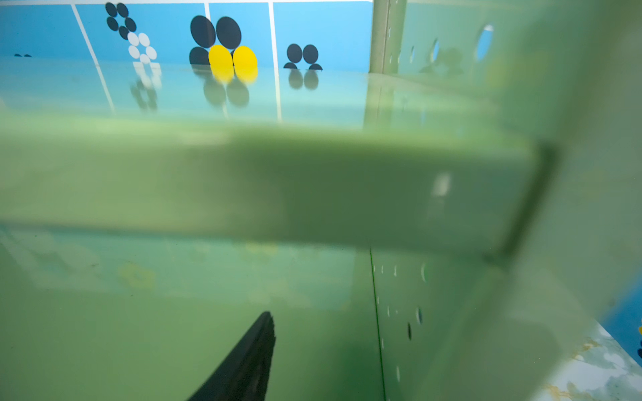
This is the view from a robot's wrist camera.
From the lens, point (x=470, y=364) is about 61 mm away.
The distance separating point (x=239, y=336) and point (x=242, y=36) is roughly 322 mm.
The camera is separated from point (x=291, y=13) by 277 mm.
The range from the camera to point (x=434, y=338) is 77 mm.
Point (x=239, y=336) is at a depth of 173 mm.
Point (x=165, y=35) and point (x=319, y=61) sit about 206 mm from each other.
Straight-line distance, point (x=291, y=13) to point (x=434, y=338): 338 mm.
